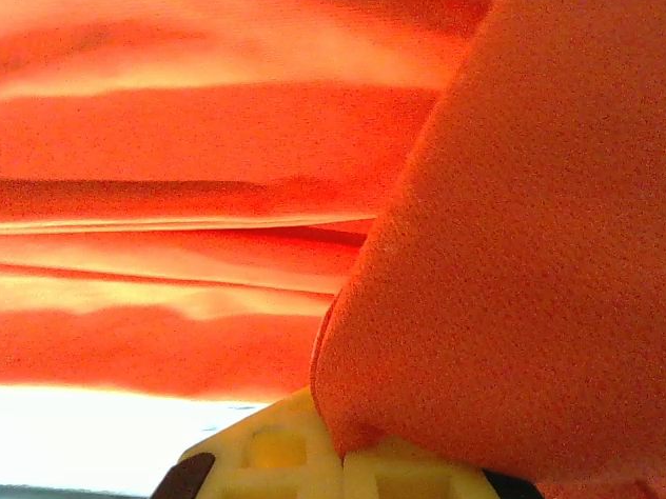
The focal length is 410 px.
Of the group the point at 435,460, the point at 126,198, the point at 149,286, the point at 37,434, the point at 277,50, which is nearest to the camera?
the point at 435,460

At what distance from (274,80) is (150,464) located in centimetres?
24.1

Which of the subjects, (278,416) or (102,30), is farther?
(102,30)

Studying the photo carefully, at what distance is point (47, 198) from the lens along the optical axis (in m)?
0.173

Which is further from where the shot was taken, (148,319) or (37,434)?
(37,434)

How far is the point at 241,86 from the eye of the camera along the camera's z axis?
154 mm

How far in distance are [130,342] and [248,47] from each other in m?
0.154

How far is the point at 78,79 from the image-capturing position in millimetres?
158

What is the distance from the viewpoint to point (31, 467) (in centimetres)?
26.3

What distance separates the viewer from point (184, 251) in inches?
7.11

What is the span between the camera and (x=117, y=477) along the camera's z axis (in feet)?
0.861

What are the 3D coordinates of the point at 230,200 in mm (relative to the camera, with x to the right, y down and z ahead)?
(-42, -20, 168)

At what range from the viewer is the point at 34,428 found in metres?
0.249

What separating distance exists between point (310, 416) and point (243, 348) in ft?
0.466

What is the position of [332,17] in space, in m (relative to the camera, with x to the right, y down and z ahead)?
(0.000, -0.079, 0.139)

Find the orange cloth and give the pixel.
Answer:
(525,258)

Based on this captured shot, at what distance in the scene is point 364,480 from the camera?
0.185ft

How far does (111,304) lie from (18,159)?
7.7cm
